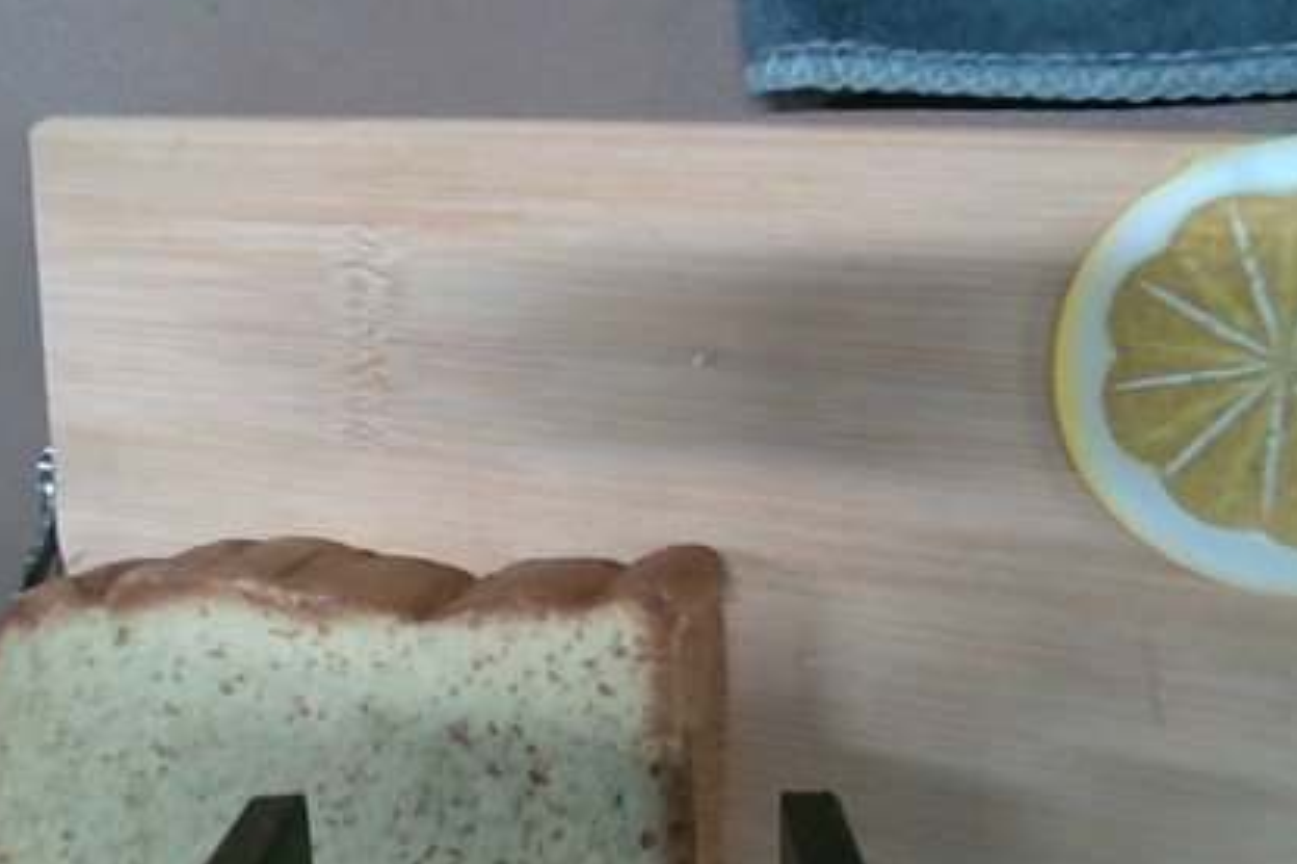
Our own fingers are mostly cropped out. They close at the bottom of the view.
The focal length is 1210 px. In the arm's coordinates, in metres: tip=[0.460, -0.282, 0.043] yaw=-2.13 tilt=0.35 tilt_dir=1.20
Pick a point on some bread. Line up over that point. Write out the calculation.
Bread: pixel (503, 740)
Where the gripper would land: (591, 779)
Gap right in the picture ~ -0.014 m
Gap up in the picture ~ 0.004 m
Picture right, in the arm's axes = (cos(yaw), sin(yaw)) = (cos(-2.13), sin(-2.13)) = (-0.531, -0.848)
Picture up, in the arm's axes = (-sin(yaw), cos(yaw)) = (0.848, -0.531)
Move = gap right * picture right + gap up * picture up = -0.014 * (-0.531, -0.848) + 0.004 * (0.848, -0.531) = (0.011, 0.010) m
Target = tip + move = (0.460, -0.282) + (0.011, 0.010) = (0.471, -0.272) m
Distance to move = sqrt(0.011**2 + 0.010**2) = 0.015 m
Lined up before moving (within 0.02 m)? 0.015 < 0.02, so yes
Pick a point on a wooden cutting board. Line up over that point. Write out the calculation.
Wooden cutting board: pixel (475, 347)
Where the gripper would land: (591, 779)
Gap right in the picture ~ -0.025 m
Gap up in the picture ~ 0.062 m
Picture right, in the arm's axes = (cos(yaw), sin(yaw)) = (cos(-2.13), sin(-2.13)) = (-0.531, -0.848)
Picture up, in the arm's axes = (-sin(yaw), cos(yaw)) = (0.848, -0.531)
Move = gap right * picture right + gap up * picture up = -0.025 * (-0.531, -0.848) + 0.062 * (0.848, -0.531) = (0.066, -0.012) m
Target = tip + move = (0.460, -0.282) + (0.066, -0.012) = (0.526, -0.294) m
Distance to move = sqrt(0.066**2 + (-0.012)**2) = 0.067 m
Lined up before moving (within 0.02 m)? 0.067 >= 0.02, so no
